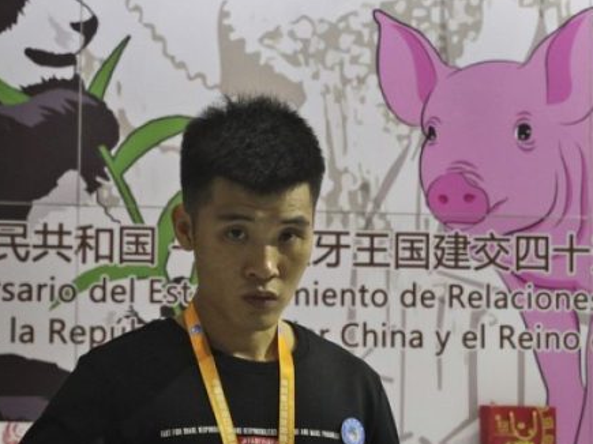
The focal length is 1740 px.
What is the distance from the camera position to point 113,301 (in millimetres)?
5468

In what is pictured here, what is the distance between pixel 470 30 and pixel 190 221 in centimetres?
380

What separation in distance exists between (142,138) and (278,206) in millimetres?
3591

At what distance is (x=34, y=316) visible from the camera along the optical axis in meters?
5.43

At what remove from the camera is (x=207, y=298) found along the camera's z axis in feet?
6.36

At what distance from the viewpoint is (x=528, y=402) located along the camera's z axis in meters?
5.68

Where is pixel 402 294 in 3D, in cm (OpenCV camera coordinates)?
(34, 24, 563)

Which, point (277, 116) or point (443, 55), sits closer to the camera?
point (277, 116)

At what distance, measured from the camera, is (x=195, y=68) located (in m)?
5.54

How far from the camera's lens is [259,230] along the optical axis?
6.34ft

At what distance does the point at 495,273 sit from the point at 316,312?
603mm

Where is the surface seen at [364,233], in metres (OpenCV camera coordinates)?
(0.22, 0.04, 5.62)

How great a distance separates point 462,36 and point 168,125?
39.9 inches

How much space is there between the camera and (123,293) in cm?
547

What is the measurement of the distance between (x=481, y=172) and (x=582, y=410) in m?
0.84

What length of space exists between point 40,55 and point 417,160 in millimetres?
1260

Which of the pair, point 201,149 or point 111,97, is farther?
point 111,97

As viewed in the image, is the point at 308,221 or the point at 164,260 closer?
the point at 308,221

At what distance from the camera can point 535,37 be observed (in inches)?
225

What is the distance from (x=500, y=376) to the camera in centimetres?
567

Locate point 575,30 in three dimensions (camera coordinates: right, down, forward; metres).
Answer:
(0.92, -0.63, 5.73)
